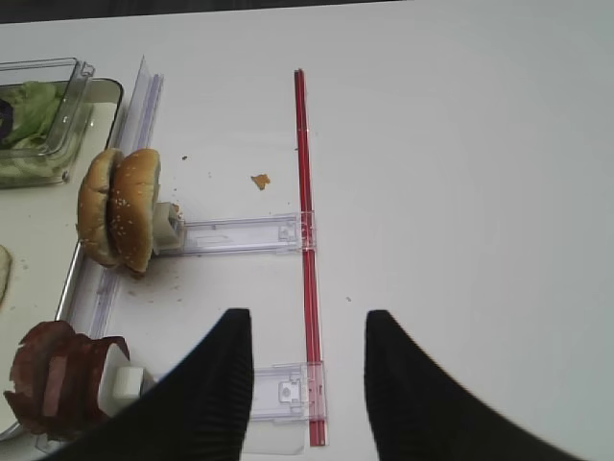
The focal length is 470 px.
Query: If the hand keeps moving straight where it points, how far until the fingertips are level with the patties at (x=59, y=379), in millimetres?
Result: 120 millimetres
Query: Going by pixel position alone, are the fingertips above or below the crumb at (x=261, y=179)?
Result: below
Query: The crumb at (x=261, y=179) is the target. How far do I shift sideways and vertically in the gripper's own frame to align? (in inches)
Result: left by 1.7 inches / down by 2.2 inches
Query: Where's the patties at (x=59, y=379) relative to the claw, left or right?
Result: left
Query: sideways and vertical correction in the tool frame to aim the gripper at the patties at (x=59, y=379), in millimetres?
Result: left by 143 millimetres / down by 113 millimetres
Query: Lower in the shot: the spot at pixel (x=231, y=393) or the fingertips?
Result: the spot at pixel (x=231, y=393)
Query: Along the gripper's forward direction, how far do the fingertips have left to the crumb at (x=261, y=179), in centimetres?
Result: 32.8 centimetres
